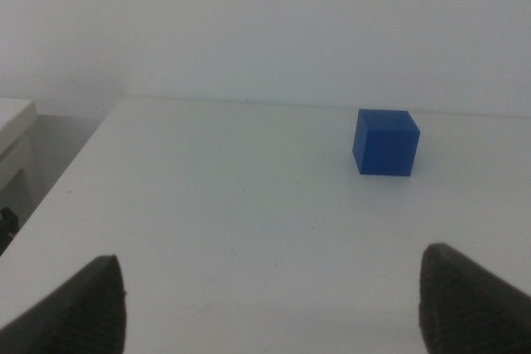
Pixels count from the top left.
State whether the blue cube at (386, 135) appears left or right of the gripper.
right

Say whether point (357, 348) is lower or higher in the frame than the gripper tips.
lower

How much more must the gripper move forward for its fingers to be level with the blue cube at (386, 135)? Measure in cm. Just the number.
33.8

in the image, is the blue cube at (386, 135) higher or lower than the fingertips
higher

